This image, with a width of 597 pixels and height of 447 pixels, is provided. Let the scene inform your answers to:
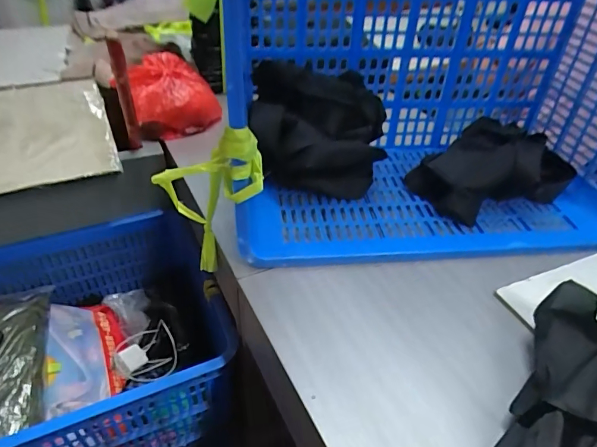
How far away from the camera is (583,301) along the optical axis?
1.562ft

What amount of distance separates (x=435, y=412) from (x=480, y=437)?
4.7cm

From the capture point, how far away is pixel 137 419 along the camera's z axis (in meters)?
0.654

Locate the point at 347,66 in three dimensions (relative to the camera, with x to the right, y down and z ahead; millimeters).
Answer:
(87, -278, 747)

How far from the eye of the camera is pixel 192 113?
845 millimetres

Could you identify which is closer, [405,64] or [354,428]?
[354,428]

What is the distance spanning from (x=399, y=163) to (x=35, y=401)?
77.1 cm

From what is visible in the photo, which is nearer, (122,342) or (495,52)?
(495,52)

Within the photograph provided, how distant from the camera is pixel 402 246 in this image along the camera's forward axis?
62.1 cm

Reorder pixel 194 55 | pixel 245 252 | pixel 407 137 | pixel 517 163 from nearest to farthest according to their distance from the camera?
pixel 245 252
pixel 517 163
pixel 407 137
pixel 194 55

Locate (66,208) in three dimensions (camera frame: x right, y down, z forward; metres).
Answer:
(-0.418, -0.027, 0.759)

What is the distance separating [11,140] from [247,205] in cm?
49.0

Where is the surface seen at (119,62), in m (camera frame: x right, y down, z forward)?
(-0.267, -0.240, 0.627)

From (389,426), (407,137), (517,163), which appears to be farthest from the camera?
(407,137)

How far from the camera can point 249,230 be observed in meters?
0.771

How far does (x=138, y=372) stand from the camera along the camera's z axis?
79.7 centimetres

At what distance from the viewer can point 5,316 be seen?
30.31 inches

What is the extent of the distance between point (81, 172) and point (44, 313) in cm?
30.5

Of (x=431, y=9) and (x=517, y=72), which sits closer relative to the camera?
(x=431, y=9)

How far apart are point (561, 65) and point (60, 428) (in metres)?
0.986

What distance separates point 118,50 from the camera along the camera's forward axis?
61.4 centimetres

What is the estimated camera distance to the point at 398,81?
0.764m

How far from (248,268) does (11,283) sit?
0.547 m
